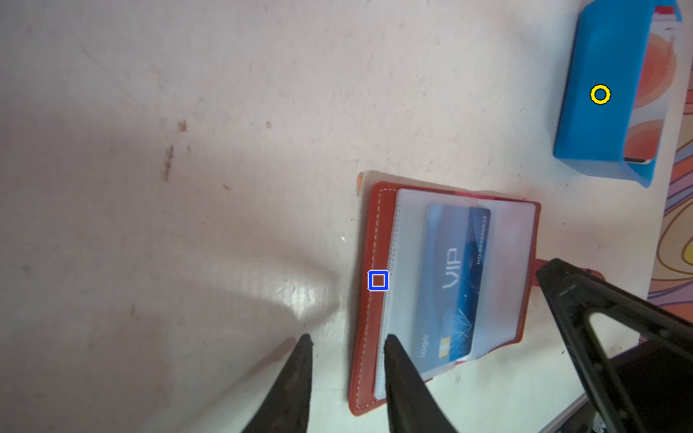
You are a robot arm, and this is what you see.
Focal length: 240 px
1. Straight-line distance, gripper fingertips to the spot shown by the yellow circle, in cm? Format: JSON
{"result_cm": 23.5}
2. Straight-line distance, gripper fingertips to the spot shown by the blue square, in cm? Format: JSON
{"result_cm": 3.0}
